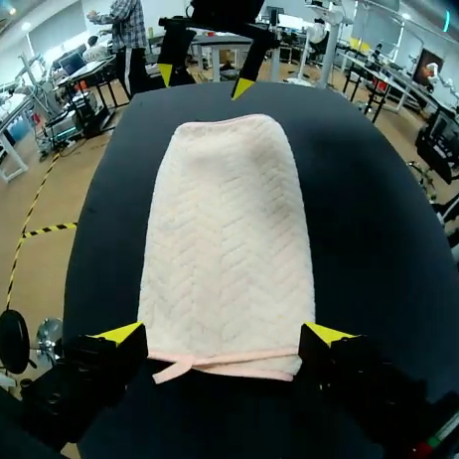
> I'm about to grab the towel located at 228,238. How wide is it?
~0.178m
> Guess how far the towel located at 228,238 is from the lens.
~0.217m
